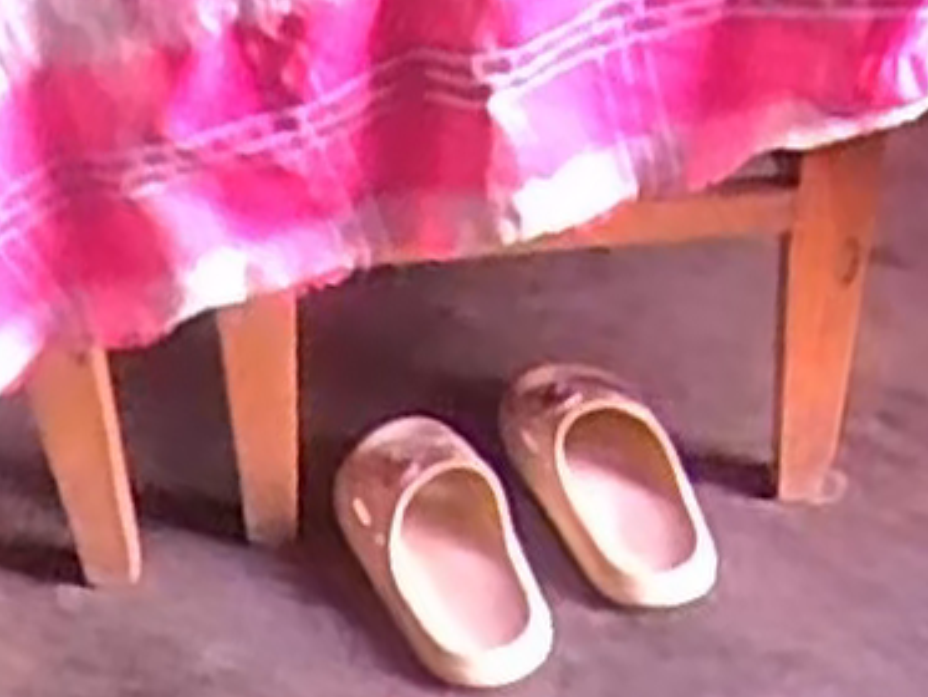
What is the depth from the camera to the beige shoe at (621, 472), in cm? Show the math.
Edge pixels: (535, 366), (690, 605)
Real size across the view ≈ 18.3 cm
Size in pixels = √((690 - 535)² + (605 - 366)²) = 285 px
Focal length ≈ 1930 px
Depth = focal length × real size / size in pixels = 1930 × 18.3 / 285 = 123.9 cm
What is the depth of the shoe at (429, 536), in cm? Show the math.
Edge pixels: (372, 429), (522, 681)
Real size across the view ≈ 18.1 cm
Size in pixels = √((522 - 372)² + (681 - 429)²) = 293 px
Depth = focal length × real size / size in pixels = 1930 × 18.1 / 293 = 119.2 cm
